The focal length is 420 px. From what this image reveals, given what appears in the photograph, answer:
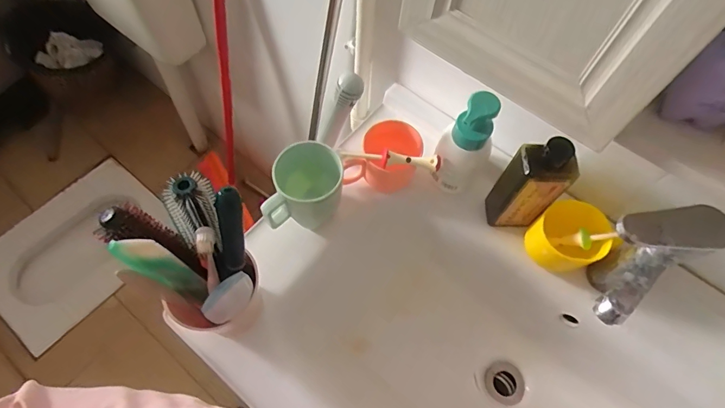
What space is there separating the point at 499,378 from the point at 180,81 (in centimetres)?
120.5

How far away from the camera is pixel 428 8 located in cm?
37.6

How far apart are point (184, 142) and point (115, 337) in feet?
2.32

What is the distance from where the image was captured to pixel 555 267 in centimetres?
53.1

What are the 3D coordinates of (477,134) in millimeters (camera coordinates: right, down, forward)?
(137, -82, 504)

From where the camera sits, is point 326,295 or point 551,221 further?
point 326,295

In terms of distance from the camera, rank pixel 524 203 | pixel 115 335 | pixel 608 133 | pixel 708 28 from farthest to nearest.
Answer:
pixel 115 335, pixel 524 203, pixel 608 133, pixel 708 28

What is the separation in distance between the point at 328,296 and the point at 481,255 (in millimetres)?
243

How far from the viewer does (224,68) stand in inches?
36.97

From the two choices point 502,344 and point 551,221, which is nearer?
point 551,221

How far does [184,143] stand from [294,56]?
28.71 inches

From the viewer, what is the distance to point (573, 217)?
0.52m

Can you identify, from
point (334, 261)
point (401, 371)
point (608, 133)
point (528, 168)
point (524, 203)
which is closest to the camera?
point (608, 133)

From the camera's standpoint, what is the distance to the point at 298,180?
0.57 meters

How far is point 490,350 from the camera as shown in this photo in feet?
2.18

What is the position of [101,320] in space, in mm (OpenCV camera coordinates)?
(-844, 378, 1366)

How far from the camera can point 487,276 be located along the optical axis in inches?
25.95

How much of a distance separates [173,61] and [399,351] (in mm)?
1034

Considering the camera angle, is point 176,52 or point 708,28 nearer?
point 708,28

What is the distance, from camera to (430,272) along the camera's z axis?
2.193ft

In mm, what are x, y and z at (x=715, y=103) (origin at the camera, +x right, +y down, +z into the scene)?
(275, -78, 330)

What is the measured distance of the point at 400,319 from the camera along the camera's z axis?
67.0 centimetres

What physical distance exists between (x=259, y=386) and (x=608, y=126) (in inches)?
20.79
